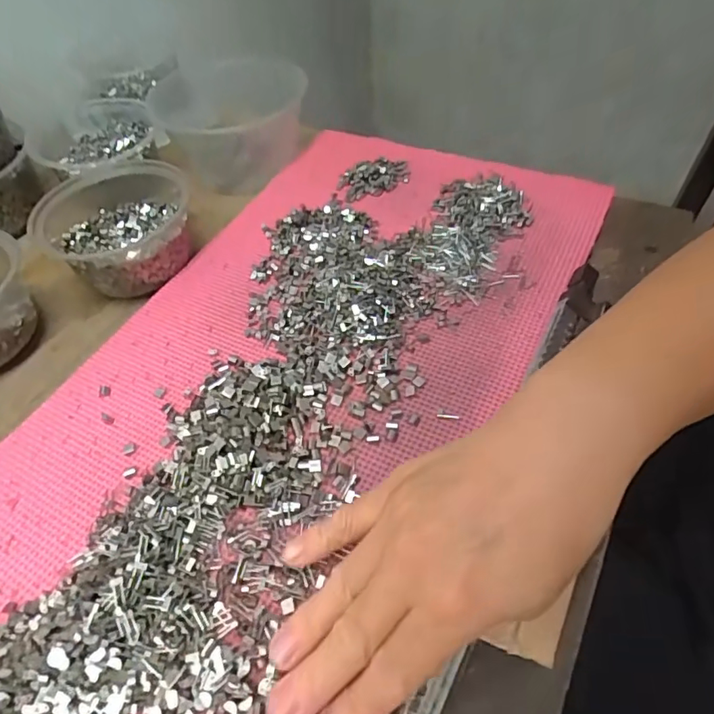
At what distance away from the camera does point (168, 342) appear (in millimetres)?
354

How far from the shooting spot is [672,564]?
36.3 cm

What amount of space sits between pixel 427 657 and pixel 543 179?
363 mm

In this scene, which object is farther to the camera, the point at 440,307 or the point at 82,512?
the point at 440,307

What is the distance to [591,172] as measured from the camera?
3.409 ft

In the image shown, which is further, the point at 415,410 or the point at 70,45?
the point at 70,45

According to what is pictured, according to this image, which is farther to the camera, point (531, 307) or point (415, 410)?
point (531, 307)

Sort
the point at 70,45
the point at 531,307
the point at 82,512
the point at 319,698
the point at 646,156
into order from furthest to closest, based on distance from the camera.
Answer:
the point at 646,156 > the point at 70,45 > the point at 531,307 > the point at 82,512 > the point at 319,698

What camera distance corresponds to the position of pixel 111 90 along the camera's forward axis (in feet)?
1.79

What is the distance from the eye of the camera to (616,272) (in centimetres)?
38.2

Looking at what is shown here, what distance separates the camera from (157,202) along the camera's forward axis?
16.71 inches

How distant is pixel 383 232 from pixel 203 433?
206mm

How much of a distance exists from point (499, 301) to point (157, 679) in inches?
11.03

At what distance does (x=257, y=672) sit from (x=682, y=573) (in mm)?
297

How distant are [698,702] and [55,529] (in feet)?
1.29

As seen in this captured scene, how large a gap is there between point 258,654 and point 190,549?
60mm

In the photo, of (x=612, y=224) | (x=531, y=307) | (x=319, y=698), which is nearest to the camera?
(x=319, y=698)

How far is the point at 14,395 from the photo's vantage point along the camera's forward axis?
14.02 inches

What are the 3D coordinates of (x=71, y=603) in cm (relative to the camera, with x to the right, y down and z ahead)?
(-13.3, 11.5, 24.5)

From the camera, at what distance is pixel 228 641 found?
0.764ft

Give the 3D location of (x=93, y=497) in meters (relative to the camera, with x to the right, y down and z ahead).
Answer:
(-0.143, 0.076, 0.286)

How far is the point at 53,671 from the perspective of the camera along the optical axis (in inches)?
8.92

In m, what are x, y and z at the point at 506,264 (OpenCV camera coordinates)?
(0.105, -0.065, 0.370)
